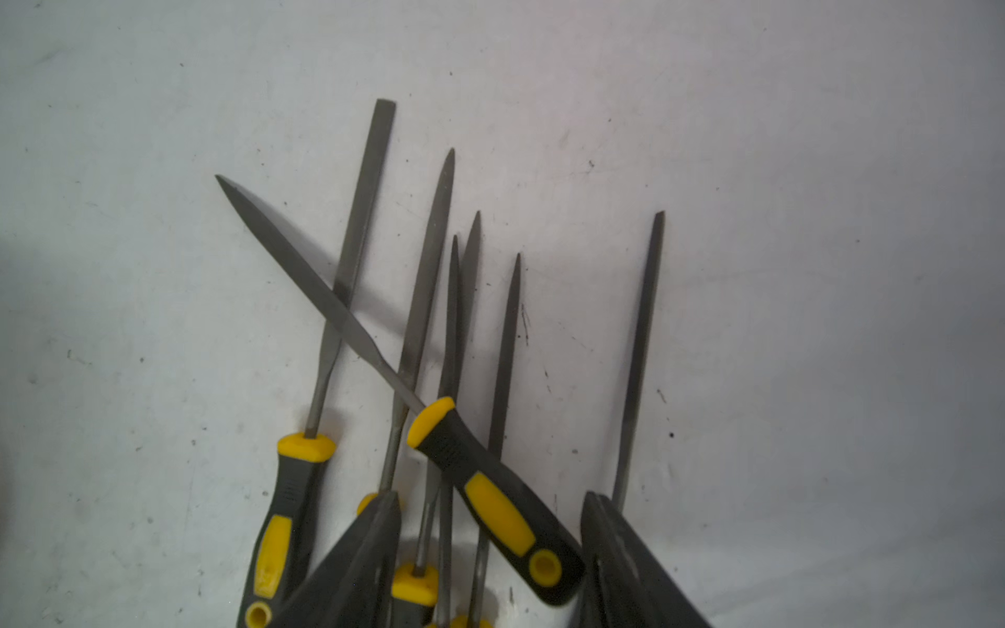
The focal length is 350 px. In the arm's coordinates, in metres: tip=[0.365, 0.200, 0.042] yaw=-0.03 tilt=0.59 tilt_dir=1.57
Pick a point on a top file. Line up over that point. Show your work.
Top file: at (465, 462)
Spot straight below the gripper: (493, 514)
Error right in the picture ≈ -0.007 m
Error up in the picture ≈ 0.013 m
Picture right, in the arm's axes = (cos(yaw), sin(yaw)) = (cos(-0.03), sin(-0.03)) = (1.000, -0.030)
Picture up, in the arm's axes = (-sin(yaw), cos(yaw)) = (0.030, 1.000)
Move = error right × picture right + error up × picture up = -0.007 × (1.000, -0.030) + 0.013 × (0.030, 1.000) = (-0.007, 0.013) m
Target = tip + move = (0.365, 0.200) + (-0.007, 0.013) = (0.358, 0.213) m
Length of the move = √((-0.007)² + 0.013²) = 0.015 m
Already lined up (within 0.02 m)? 0.015 < 0.02, so yes
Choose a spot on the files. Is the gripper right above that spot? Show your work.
Files: at (506, 348)
Spot straight below the gripper: (493, 514)
Error right in the picture ≈ 0.005 m
Error up in the picture ≈ 0.042 m
Picture right, in the arm's axes = (cos(yaw), sin(yaw)) = (cos(-0.03), sin(-0.03)) = (1.000, -0.030)
Picture up, in the arm's axes = (-sin(yaw), cos(yaw)) = (0.030, 1.000)
Move = error right × picture right + error up × picture up = 0.005 × (1.000, -0.030) + 0.042 × (0.030, 1.000) = (0.006, 0.042) m
Target = tip + move = (0.365, 0.200) + (0.006, 0.042) = (0.371, 0.242) m
Length of the move = √(0.006² + 0.042²) = 0.042 m
Lined up (within 0.02 m)? 0.042 ≥ 0.02, so no
